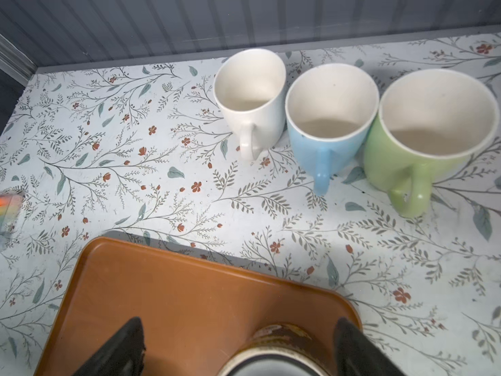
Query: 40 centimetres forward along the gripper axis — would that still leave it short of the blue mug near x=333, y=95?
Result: no
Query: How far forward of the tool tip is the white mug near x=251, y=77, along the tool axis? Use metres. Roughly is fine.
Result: 0.25 metres
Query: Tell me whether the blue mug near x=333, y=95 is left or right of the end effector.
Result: right
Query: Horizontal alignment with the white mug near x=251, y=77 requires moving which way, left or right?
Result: right
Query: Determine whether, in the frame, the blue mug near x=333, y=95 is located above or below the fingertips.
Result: above
